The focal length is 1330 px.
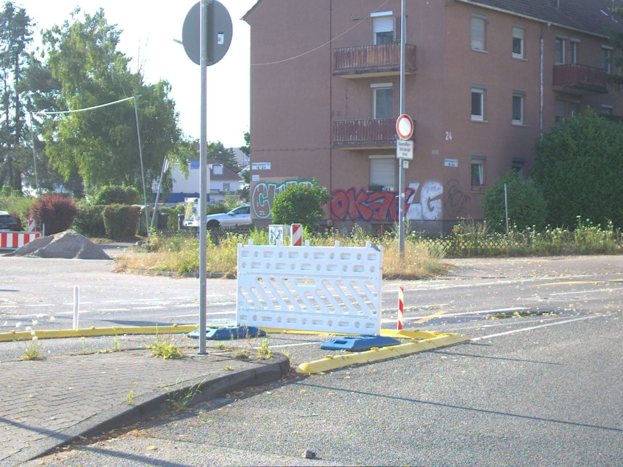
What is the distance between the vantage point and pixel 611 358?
13.6 meters

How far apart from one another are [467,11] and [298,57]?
7.58m

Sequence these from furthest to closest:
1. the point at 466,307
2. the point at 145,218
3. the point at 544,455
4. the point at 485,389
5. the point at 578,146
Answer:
1. the point at 145,218
2. the point at 578,146
3. the point at 466,307
4. the point at 485,389
5. the point at 544,455

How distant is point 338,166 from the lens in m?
53.5

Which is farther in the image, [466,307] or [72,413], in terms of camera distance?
[466,307]

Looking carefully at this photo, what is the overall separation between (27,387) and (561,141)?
43975 millimetres

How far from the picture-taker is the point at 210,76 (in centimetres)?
1175

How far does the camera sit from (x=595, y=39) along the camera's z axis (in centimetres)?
5992

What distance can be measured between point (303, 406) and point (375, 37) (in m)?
43.5

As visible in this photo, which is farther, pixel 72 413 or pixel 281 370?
pixel 281 370

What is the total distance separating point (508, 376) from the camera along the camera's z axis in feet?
39.0

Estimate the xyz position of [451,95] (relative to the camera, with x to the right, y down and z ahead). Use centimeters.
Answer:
(528, -519, 5040)

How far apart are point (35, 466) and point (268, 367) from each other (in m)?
3.64

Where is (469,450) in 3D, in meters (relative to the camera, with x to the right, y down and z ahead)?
(0.98, 1.33, 8.27)

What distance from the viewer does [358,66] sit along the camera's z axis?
51485 millimetres

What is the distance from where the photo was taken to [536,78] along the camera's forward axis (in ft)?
182

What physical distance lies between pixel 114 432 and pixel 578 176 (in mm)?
44000

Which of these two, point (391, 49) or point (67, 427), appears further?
point (391, 49)

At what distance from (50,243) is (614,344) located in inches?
1361

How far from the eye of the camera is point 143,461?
25.5ft

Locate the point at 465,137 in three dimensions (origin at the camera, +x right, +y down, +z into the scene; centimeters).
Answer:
(587, -365, 5088)

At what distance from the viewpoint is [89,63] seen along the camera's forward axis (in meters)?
75.1

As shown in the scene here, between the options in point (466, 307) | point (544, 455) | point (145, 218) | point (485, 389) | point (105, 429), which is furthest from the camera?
point (145, 218)
